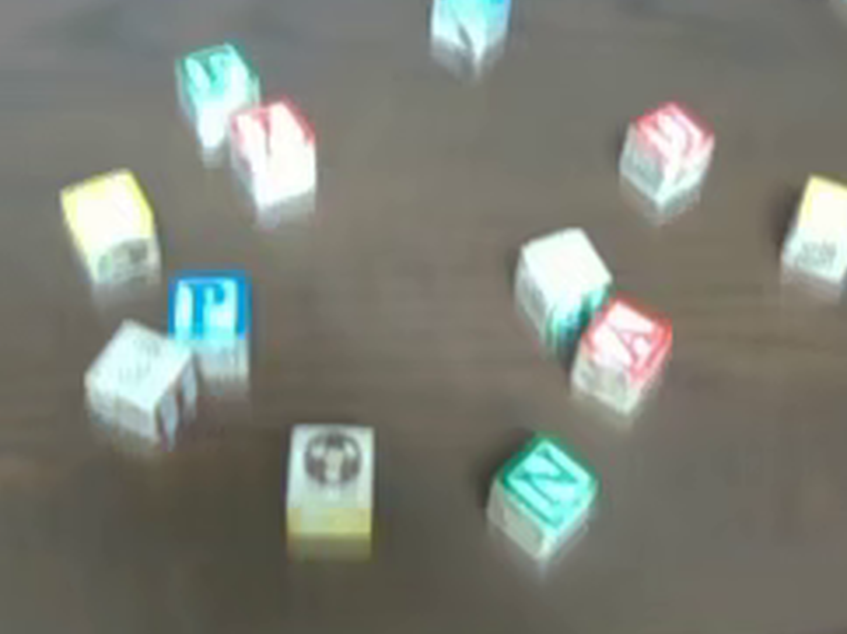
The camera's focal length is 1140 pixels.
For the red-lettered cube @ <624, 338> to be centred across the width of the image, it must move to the left.
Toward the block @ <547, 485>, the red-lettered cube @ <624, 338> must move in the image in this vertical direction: down.
